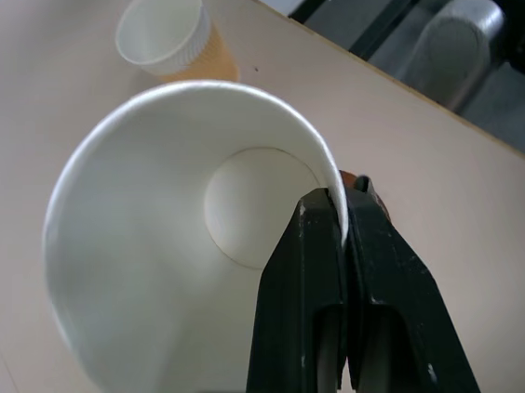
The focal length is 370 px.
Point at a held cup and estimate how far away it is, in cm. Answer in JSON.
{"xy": [179, 226], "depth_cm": 13.7}
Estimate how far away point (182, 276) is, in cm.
12.8
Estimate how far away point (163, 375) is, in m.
0.087
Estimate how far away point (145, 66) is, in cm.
25.8
